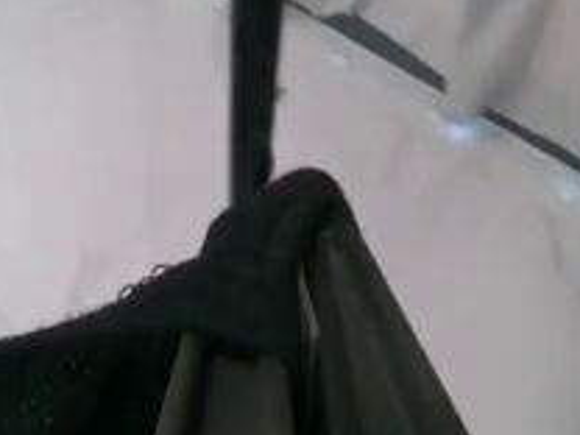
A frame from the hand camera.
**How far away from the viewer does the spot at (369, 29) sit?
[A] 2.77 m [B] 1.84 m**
[B]

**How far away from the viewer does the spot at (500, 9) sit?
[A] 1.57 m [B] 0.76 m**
[A]

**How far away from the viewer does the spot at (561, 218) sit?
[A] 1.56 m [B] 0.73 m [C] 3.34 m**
[A]

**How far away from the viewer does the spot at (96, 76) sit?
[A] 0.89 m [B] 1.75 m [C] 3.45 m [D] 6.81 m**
[B]

